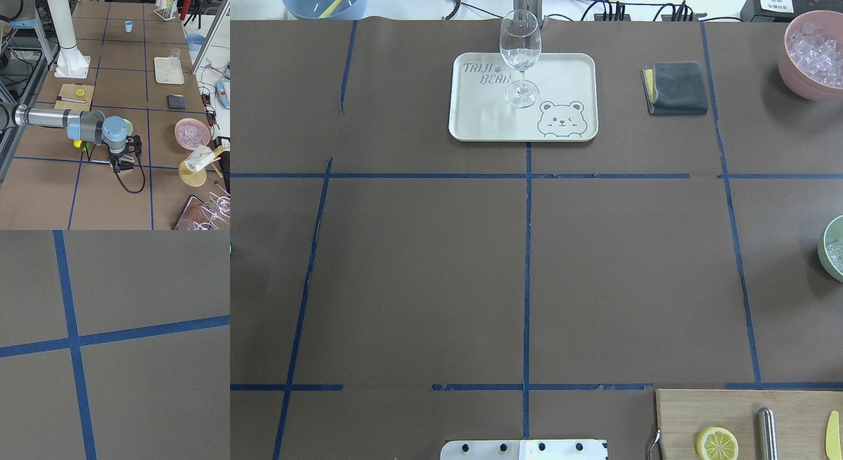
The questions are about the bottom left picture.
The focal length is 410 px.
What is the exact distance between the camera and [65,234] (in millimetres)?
409

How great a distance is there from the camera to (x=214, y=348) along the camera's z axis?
42.1 cm

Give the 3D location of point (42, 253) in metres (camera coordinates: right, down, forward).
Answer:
(-0.073, -0.094, 0.405)

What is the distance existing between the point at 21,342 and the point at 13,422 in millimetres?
79

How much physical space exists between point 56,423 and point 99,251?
17.8cm

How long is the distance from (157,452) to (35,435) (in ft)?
0.393

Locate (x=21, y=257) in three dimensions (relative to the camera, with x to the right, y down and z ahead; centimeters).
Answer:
(-9.5, -8.9, 40.2)

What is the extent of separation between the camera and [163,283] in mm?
418

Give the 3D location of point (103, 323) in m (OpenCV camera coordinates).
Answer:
(-0.011, -0.022, 0.409)

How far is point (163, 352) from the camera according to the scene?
0.415m

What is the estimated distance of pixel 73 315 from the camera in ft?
1.330

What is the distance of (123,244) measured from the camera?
41.5 cm

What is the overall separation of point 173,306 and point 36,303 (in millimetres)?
138

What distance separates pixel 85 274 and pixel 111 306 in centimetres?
4.2

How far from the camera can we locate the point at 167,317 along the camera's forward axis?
41.7 cm

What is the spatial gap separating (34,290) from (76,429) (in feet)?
0.469

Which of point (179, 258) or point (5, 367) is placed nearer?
point (5, 367)

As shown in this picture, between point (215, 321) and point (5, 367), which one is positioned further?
point (215, 321)

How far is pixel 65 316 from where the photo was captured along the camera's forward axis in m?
0.405

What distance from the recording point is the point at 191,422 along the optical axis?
0.415m
